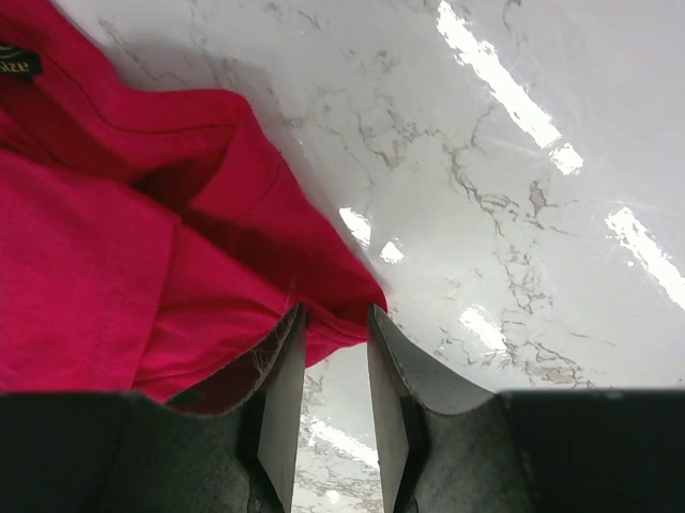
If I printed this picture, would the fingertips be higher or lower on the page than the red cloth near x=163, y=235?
Lower.
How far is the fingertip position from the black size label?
12 cm.
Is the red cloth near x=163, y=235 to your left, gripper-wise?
Yep.
